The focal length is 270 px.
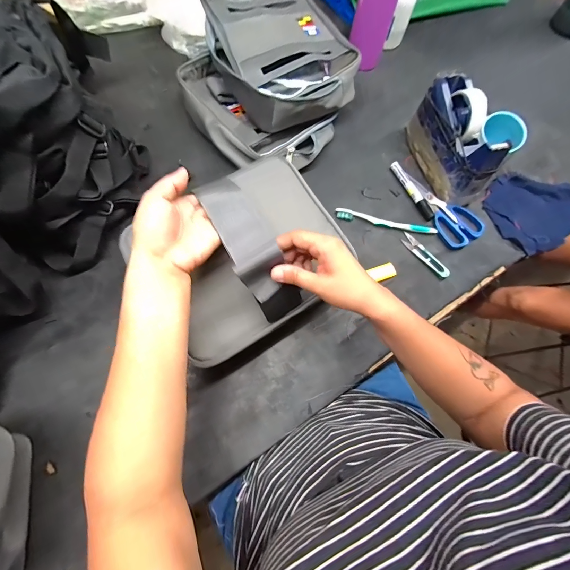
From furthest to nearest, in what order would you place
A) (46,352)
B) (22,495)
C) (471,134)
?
(471,134), (46,352), (22,495)

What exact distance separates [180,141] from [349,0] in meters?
0.568

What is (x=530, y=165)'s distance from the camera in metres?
0.563

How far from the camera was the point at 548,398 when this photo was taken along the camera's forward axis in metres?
1.223

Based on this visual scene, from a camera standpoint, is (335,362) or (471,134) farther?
(471,134)

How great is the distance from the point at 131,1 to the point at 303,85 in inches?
18.03

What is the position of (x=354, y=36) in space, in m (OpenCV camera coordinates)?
(0.148, -0.531, 0.587)

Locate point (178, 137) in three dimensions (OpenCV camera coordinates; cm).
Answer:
(-21.3, -29.6, 55.1)

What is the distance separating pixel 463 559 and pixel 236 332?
0.858 ft

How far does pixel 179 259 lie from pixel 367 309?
19.1cm

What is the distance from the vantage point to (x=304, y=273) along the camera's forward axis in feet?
0.938

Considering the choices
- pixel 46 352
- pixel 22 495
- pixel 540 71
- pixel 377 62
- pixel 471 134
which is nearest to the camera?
pixel 22 495

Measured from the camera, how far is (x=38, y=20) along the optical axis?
393 millimetres

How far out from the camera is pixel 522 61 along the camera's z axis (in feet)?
2.473

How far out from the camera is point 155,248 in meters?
0.244

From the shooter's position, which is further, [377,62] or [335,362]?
[377,62]

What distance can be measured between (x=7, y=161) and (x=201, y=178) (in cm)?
27.1

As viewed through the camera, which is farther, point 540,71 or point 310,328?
point 540,71

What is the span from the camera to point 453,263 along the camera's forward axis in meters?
0.479

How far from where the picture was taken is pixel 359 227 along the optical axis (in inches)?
19.31

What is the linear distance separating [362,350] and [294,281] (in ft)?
0.645

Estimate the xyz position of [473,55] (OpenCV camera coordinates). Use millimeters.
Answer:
(581, -707, 846)

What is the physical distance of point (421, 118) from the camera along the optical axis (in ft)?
1.701
